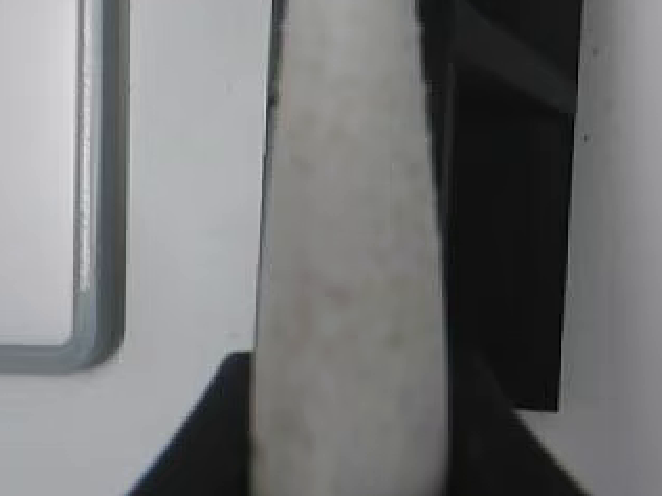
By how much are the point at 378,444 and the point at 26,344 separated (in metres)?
0.203

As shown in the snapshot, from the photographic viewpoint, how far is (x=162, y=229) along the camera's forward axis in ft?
0.888

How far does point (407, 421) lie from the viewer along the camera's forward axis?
0.088 metres

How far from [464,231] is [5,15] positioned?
5.12 inches

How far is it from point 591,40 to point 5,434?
18.4 centimetres

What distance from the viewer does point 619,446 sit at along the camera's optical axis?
0.853 ft

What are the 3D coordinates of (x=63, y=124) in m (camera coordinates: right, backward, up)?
(-0.069, -0.267, 0.032)

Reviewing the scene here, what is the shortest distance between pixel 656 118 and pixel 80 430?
0.170 metres

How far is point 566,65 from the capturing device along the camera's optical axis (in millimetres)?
253

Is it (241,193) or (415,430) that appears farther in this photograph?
(241,193)

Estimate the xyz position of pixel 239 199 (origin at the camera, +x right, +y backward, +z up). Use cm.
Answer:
(-2.4, -26.8, 1.3)

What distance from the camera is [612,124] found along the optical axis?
256 millimetres

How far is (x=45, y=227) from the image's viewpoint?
269 millimetres

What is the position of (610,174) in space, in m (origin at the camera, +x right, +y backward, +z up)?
(0.070, -0.256, 0.018)

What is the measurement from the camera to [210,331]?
27.1 cm

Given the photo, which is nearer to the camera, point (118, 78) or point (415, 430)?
point (415, 430)

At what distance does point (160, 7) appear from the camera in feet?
0.878

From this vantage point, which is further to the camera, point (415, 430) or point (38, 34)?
point (38, 34)

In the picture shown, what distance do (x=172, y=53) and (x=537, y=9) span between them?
3.70 inches

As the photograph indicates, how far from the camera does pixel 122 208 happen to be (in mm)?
270

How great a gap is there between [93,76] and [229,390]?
0.579 ft
